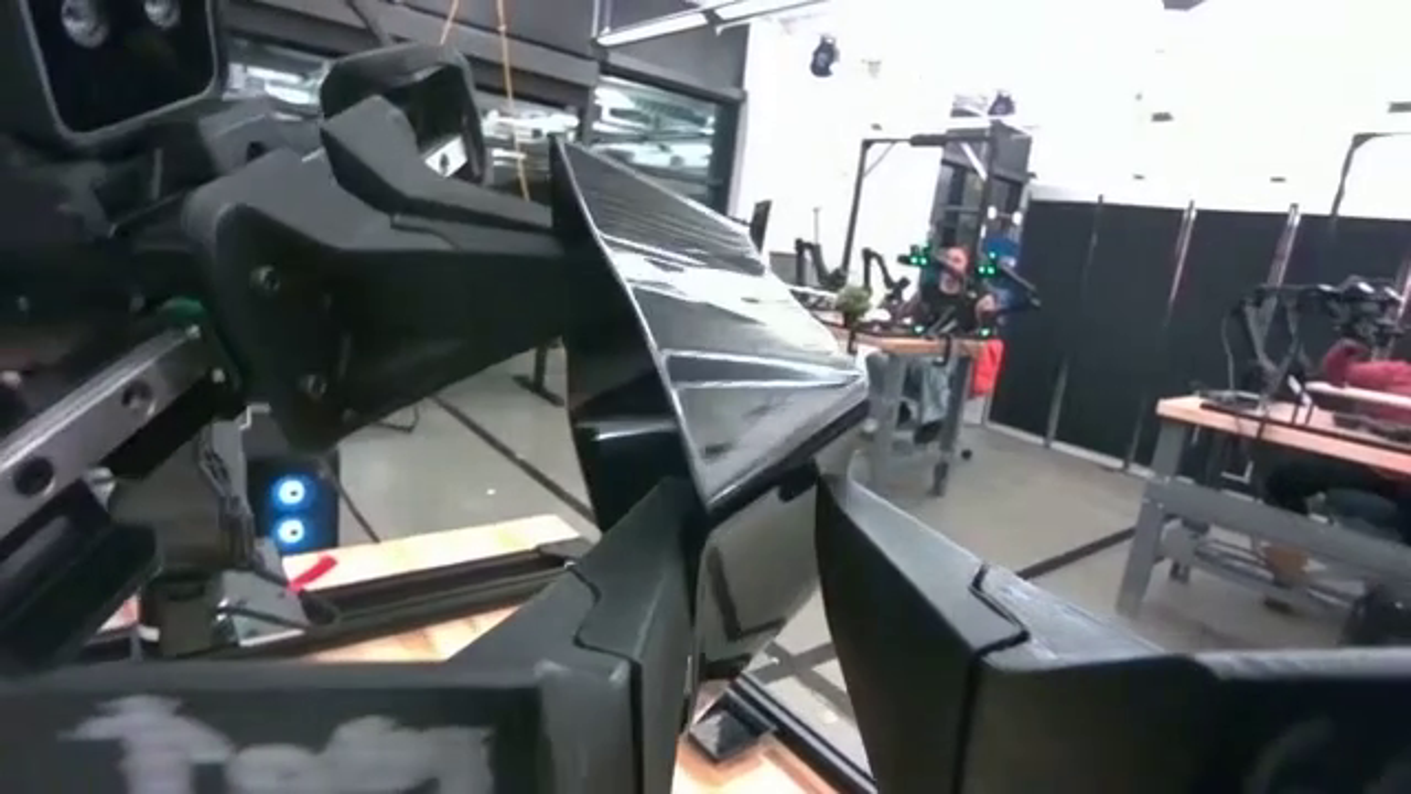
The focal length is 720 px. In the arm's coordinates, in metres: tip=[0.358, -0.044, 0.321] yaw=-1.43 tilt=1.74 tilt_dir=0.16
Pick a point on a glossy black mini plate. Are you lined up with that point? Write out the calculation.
Glossy black mini plate: at (706, 351)
Spot straight below the gripper: (773, 514)
Offset right in the picture ≈ -0.012 m
Offset up in the picture ≈ 0.000 m
Picture right, in the arm's axes = (cos(yaw), sin(yaw)) = (cos(-1.43), sin(-1.43)) = (0.140, -0.990)
Picture up, in the arm's axes = (-sin(yaw), cos(yaw)) = (0.990, 0.140)
Move = offset right × picture right + offset up × picture up = -0.012 × (0.140, -0.990) + 0.000 × (0.990, 0.140) = (-0.002, 0.012) m
New position = tip + move = (0.358, -0.044) + (-0.002, 0.012) = (0.356, -0.032) m
Length of the move = √((-0.002)² + 0.012²) = 0.012 m
Lined up (within 0.02 m)? 0.012 < 0.02, so yes
